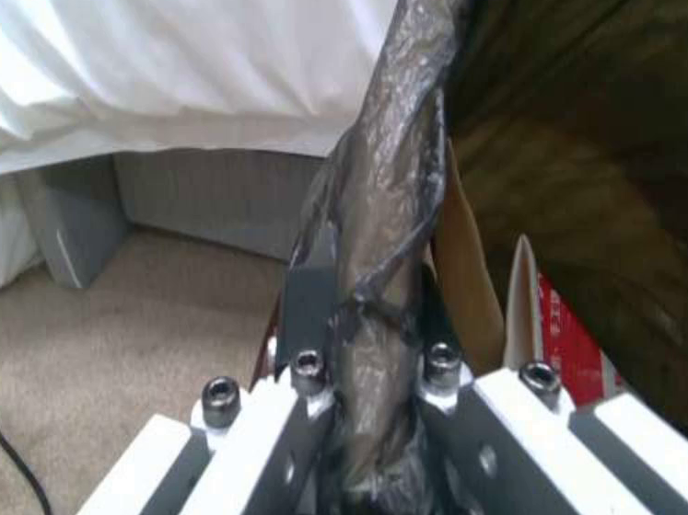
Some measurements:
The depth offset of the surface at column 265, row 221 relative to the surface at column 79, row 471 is seventeen centimetres.
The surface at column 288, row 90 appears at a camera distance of forty-one centimetres.
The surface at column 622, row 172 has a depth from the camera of twenty-three centimetres.
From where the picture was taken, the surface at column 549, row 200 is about twenty-four centimetres away.
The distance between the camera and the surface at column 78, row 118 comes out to forty-six centimetres.
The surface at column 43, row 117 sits forty-five centimetres from the camera.
